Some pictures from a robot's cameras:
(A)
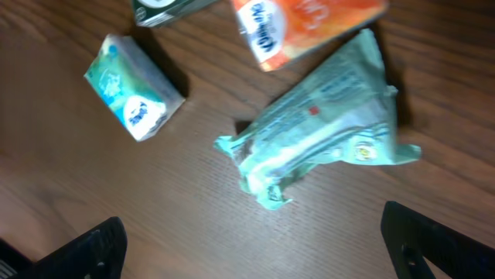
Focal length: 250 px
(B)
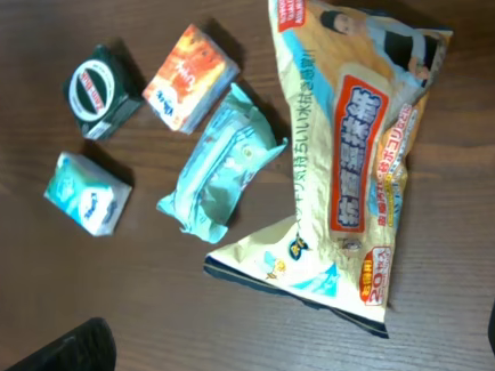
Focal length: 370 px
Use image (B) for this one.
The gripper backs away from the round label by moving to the right.
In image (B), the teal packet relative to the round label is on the right.
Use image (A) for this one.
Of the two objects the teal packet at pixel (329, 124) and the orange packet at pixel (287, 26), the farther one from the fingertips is the orange packet.
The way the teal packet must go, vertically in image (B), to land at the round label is up.
